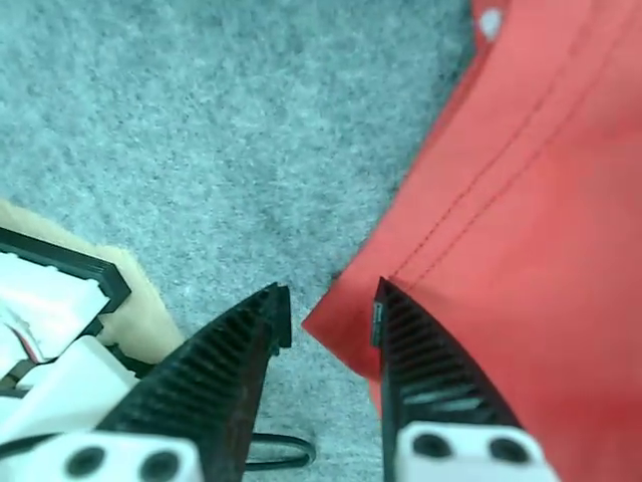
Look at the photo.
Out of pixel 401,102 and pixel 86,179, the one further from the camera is pixel 86,179.
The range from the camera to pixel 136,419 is 0.084m.
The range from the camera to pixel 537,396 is 0.141m.
